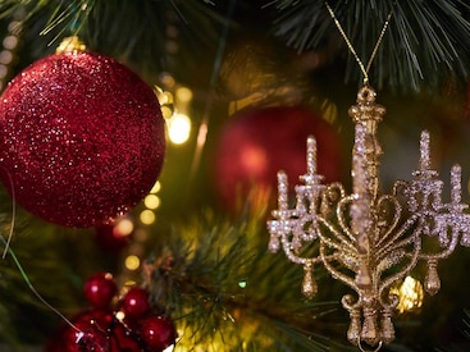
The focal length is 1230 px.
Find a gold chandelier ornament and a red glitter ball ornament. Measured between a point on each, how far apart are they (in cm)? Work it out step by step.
Gold chandelier ornament: pixel (372, 232), depth ≈ 53.2 cm
Red glitter ball ornament: pixel (77, 138), depth ≈ 54.8 cm
Offset in the image plane ≈ 13.4 cm
Depth offset = 54.8 - 53.2 = 1.6 cm
Total distance = sqrt(offset in the image plane^2 + depth offset^2) = sqrt(13.4^2 + 1.6^2) = 13.5 cm
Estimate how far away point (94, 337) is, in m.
0.576
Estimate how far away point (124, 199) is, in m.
0.566
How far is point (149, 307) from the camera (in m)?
0.598
